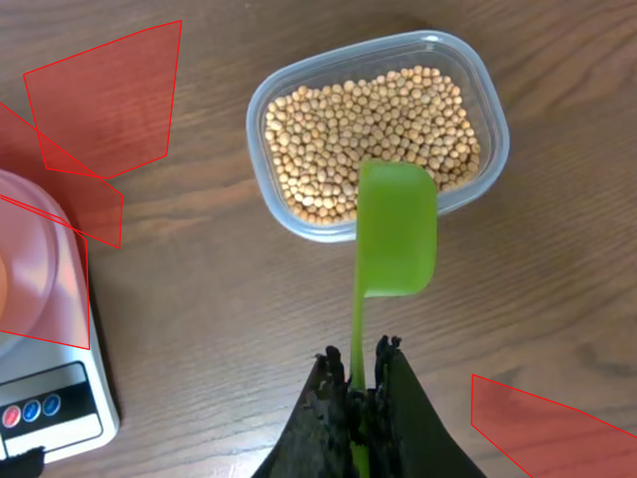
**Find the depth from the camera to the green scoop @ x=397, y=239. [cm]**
11 cm

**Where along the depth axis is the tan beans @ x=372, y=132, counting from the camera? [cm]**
29 cm

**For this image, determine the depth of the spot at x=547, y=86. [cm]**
34 cm

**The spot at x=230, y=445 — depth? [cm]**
32 cm

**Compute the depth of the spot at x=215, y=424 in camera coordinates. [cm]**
32 cm

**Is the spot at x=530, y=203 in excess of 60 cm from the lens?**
no

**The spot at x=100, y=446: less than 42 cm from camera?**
yes

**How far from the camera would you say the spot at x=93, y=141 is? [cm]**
35 cm

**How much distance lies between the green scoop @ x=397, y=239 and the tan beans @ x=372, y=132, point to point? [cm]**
19 cm

